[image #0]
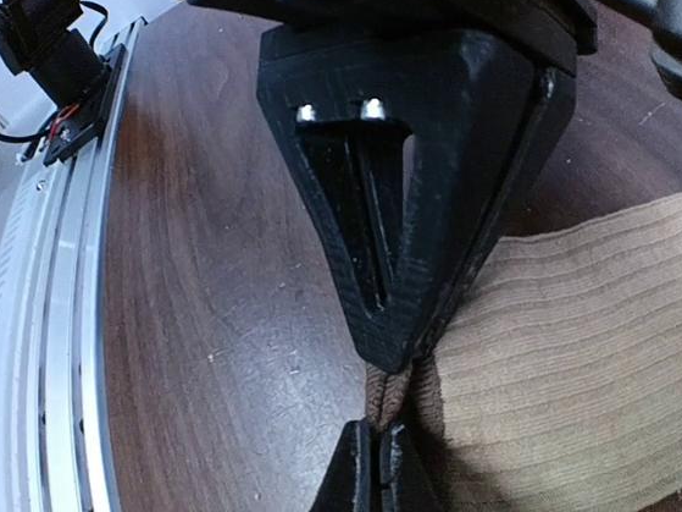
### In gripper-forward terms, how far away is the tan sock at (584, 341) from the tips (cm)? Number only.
1.0

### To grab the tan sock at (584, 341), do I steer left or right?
right

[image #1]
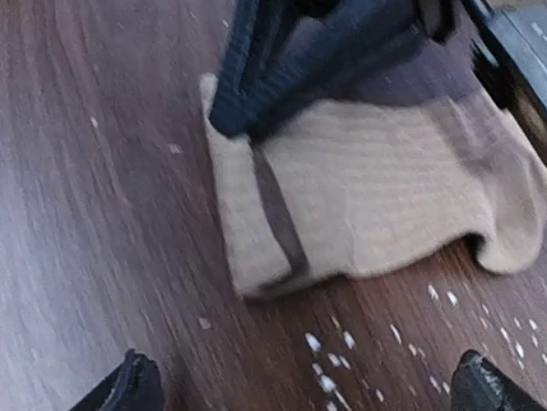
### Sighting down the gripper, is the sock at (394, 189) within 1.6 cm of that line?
no

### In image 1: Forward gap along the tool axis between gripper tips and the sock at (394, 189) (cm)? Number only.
9.0

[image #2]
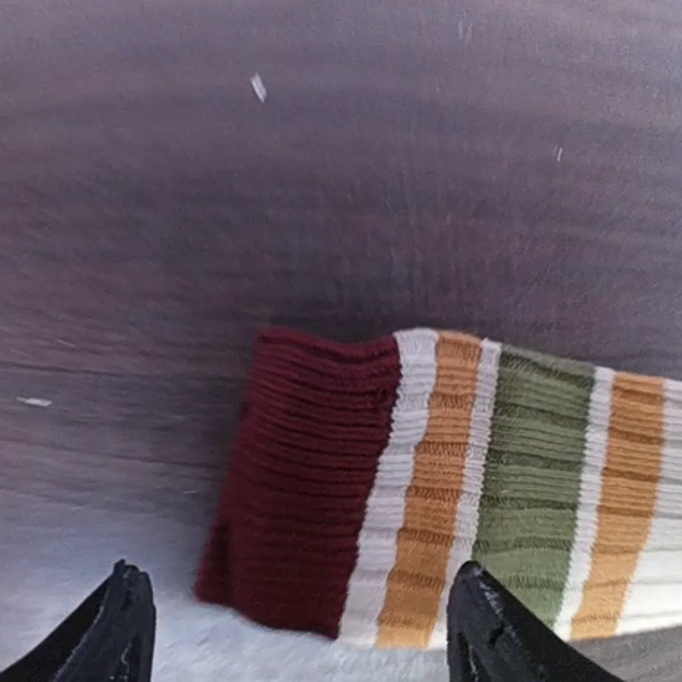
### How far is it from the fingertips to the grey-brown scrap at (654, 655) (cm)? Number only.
14.2

